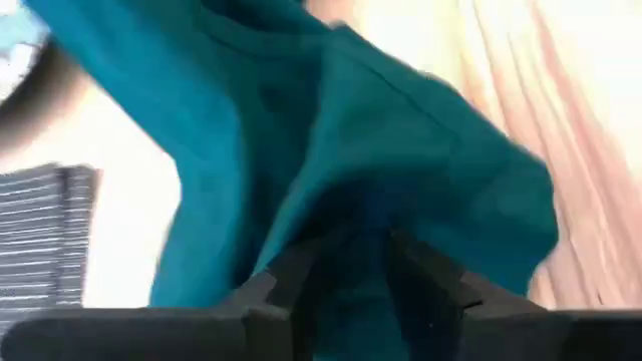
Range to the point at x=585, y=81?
The depth is 0.155m.

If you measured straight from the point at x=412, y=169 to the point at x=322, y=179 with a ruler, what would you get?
approx 0.032m

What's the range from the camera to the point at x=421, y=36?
Estimated at 0.182m.

